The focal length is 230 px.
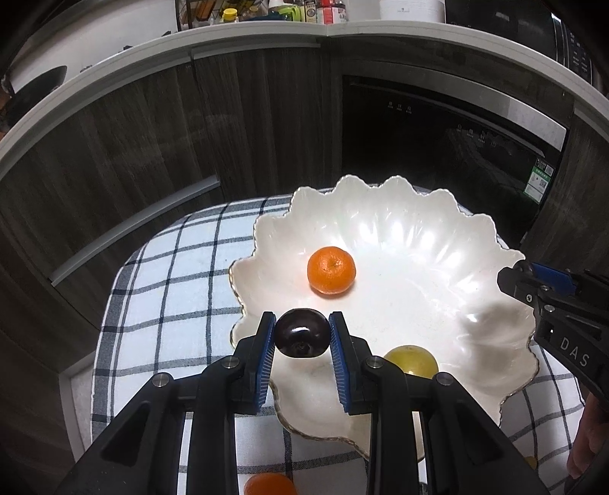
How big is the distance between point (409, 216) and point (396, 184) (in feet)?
0.139

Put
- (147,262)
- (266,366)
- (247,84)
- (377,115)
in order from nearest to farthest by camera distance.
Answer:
(266,366), (147,262), (247,84), (377,115)

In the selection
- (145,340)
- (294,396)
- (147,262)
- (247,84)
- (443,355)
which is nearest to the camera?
(294,396)

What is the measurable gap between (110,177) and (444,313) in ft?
2.136

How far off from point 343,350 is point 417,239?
22.2 centimetres

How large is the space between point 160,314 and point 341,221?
23.6 centimetres

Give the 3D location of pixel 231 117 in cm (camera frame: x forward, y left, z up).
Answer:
(47.8, 17.1, 34.7)

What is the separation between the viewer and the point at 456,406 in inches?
1.94

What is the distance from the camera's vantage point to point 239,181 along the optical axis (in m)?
0.610

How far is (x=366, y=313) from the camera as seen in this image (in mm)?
216

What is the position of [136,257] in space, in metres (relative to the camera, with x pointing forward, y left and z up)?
(0.287, 0.248, 0.002)

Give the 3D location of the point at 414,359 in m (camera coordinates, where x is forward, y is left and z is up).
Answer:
(0.136, -0.077, -0.068)

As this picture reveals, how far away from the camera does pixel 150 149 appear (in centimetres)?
40.5

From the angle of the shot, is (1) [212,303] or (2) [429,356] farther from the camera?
(1) [212,303]

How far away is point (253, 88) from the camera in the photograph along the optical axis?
457mm

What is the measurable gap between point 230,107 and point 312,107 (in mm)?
252

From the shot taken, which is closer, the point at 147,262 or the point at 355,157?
the point at 147,262

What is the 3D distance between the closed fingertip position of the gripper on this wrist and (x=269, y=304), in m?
0.074

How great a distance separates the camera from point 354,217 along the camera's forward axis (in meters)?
0.268

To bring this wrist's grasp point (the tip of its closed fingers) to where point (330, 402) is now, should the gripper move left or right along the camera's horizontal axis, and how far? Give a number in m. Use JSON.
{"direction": "right", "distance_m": 0.022}

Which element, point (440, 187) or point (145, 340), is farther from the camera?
point (440, 187)

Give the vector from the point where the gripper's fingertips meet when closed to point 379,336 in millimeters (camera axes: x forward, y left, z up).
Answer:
(67, -71, -35)

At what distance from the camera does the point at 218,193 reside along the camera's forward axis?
59.1 cm

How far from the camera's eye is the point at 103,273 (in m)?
0.475

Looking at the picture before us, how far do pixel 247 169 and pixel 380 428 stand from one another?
0.650m

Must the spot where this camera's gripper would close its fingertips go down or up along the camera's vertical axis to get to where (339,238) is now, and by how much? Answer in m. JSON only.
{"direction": "up", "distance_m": 0.059}

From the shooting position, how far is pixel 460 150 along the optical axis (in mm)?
385
